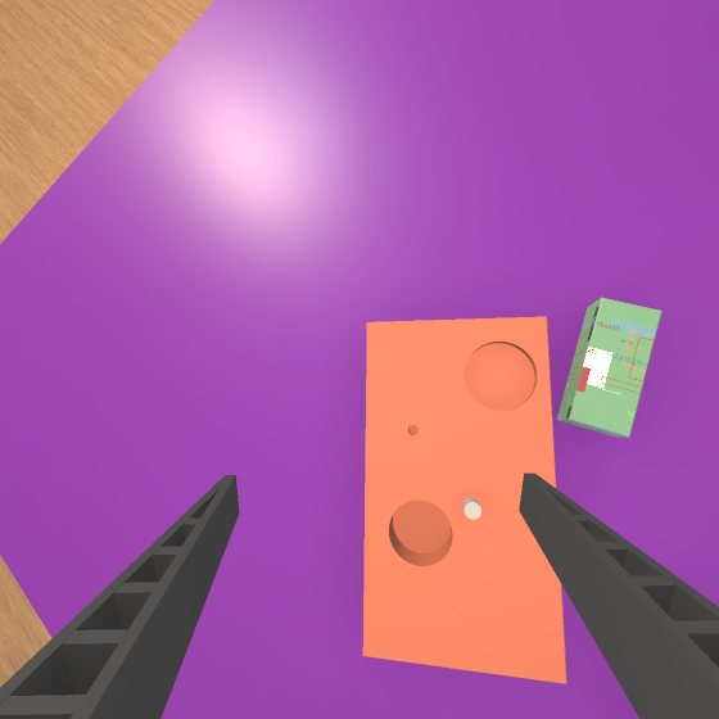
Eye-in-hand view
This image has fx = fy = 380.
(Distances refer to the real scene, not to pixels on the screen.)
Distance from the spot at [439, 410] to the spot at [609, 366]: 8.5cm
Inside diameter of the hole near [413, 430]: 0.5cm
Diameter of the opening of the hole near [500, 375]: 3.4cm
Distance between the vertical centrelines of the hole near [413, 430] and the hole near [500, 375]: 5.0cm
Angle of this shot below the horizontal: 76°
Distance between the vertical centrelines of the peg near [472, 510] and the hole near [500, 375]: 6.4cm
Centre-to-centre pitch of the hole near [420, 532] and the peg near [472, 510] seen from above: 2.8cm
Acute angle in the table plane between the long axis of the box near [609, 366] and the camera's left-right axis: 72°
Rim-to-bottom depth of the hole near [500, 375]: 0.5cm
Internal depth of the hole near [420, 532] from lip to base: 1.7cm
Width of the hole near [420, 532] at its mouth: 3.0cm
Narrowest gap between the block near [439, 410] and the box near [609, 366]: 1.0cm
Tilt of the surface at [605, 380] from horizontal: 0°
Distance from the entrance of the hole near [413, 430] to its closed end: 0.6cm
